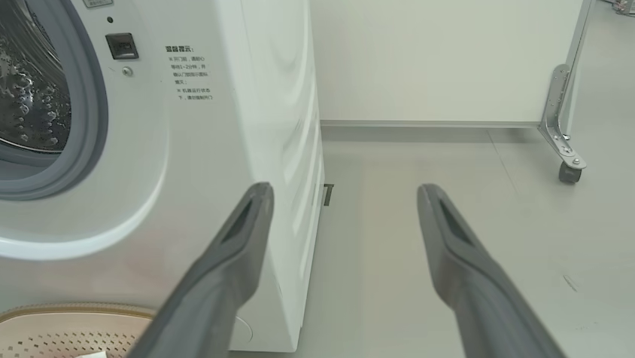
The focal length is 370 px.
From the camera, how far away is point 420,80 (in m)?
0.861

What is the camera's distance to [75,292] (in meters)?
0.460

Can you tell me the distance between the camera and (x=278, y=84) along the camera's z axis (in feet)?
1.322

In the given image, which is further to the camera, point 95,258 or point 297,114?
point 297,114

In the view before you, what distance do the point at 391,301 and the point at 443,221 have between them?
55.3 centimetres

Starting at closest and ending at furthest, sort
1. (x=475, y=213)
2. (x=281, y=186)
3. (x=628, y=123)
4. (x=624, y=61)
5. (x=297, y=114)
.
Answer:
(x=281, y=186), (x=297, y=114), (x=475, y=213), (x=628, y=123), (x=624, y=61)

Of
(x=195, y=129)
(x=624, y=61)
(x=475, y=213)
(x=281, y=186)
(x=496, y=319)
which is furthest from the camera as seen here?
(x=624, y=61)

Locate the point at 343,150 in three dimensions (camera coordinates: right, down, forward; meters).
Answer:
(0.067, -0.076, 0.987)

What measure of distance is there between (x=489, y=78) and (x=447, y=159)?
21.5 cm

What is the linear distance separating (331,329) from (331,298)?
5.5 centimetres

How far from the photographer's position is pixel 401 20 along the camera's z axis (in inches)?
30.68

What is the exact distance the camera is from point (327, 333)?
0.561 meters

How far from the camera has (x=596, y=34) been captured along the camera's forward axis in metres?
1.701

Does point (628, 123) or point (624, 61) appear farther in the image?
point (624, 61)

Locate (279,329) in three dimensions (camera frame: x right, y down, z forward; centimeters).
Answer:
(-4.8, 18.9, 47.7)

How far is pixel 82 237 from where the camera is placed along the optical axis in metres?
0.423

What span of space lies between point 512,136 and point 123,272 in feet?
3.174

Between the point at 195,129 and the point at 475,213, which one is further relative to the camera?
the point at 475,213

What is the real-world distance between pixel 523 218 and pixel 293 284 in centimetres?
50.8

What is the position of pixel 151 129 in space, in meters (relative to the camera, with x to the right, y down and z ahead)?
(-0.146, -0.044, 0.327)

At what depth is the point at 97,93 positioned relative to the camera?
31.1 cm

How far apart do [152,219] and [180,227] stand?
1.08 inches

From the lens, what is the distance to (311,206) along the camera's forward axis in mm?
642
